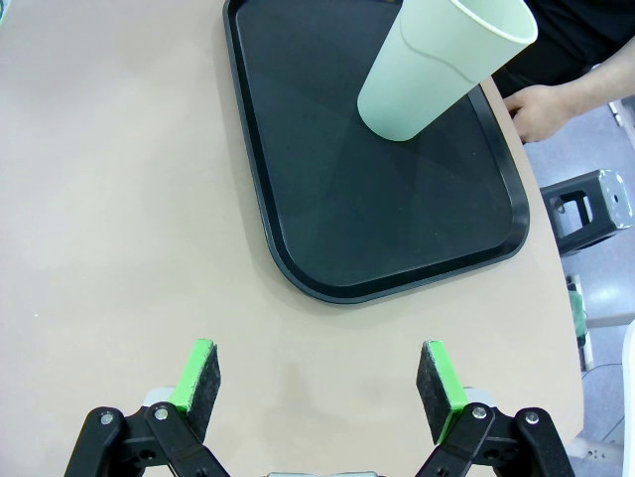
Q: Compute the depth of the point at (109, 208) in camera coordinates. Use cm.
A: Around 24.9 cm
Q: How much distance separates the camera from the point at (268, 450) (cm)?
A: Around 23.9 cm
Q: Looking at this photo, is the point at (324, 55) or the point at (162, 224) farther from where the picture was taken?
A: The point at (324, 55)
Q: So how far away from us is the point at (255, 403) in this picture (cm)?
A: Around 24.5 cm
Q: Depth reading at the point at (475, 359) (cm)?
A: Around 29.3 cm
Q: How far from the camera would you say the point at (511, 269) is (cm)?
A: Around 32.3 cm
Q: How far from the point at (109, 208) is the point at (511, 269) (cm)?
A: Around 36.9 cm
